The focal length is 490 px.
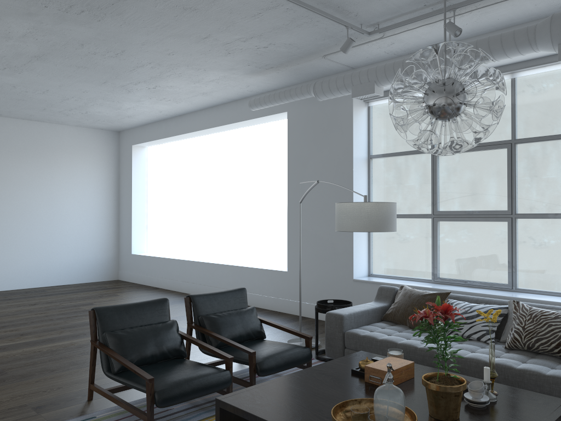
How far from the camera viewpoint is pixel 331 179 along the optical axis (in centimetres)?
635

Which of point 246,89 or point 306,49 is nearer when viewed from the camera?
point 306,49

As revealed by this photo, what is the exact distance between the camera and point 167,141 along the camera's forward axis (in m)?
9.64

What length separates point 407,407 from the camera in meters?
2.28

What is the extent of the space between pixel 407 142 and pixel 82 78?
539cm

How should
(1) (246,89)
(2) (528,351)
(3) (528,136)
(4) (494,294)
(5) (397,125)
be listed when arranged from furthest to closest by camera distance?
(3) (528,136) → (1) (246,89) → (4) (494,294) → (2) (528,351) → (5) (397,125)

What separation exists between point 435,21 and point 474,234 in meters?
14.2

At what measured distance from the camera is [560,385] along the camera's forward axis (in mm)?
2940

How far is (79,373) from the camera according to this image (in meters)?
4.24

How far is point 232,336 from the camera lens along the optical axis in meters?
4.10

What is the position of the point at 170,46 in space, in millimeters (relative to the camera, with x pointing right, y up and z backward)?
(-1206, 1786, -5306)

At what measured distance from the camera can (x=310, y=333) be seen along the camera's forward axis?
570cm

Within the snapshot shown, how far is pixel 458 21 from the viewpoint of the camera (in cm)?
462

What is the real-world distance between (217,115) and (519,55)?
5.05 metres

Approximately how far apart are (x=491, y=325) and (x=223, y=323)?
7.07ft

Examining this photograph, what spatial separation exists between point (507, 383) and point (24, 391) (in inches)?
140

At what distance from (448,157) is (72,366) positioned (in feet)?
51.9

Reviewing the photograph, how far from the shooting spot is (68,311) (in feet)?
23.0

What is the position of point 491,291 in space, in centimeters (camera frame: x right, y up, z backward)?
(218, -84, -501)

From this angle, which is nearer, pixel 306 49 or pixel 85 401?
pixel 85 401

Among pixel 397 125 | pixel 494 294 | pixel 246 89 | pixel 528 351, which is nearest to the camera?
pixel 397 125

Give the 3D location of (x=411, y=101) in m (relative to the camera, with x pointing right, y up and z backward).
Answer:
(0.69, 0.58, -2.56)

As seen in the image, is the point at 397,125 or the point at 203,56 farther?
the point at 203,56
